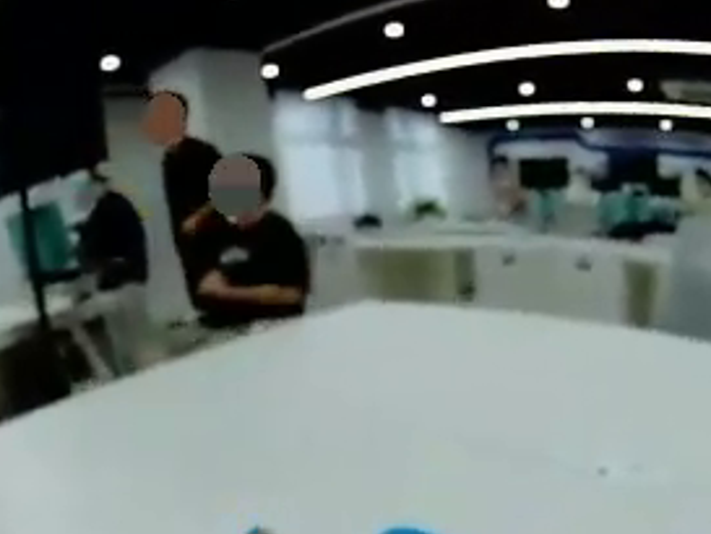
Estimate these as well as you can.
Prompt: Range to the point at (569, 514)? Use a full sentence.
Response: The point at (569, 514) sits 0.345 m from the camera.

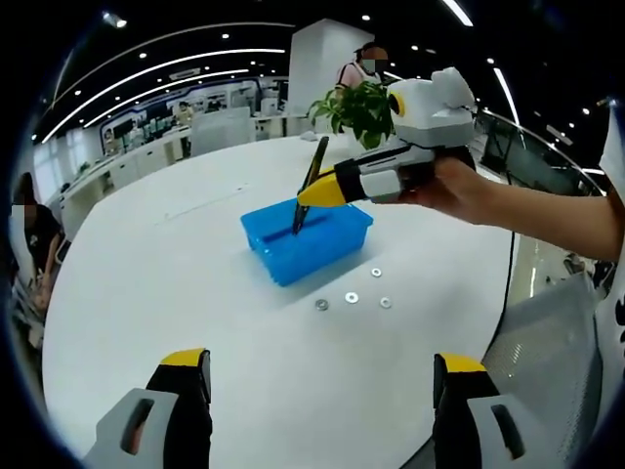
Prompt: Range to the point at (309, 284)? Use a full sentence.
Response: The point at (309, 284) sits 0.273 m from the camera.

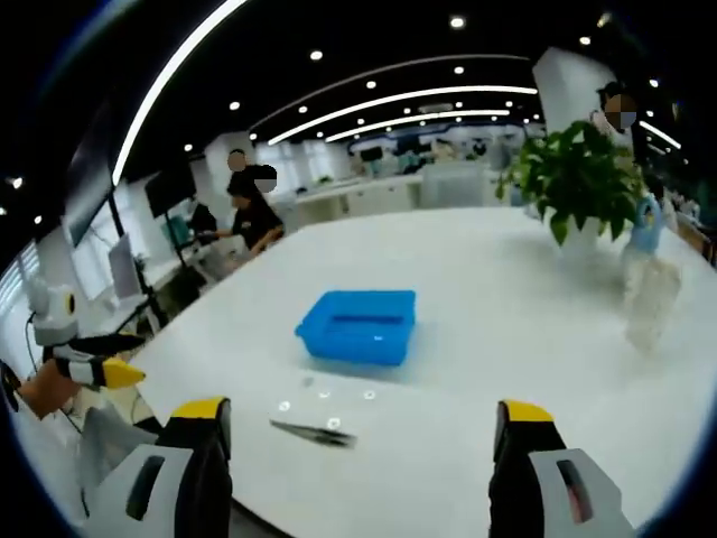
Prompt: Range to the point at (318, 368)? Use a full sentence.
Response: The point at (318, 368) sits 0.341 m from the camera.

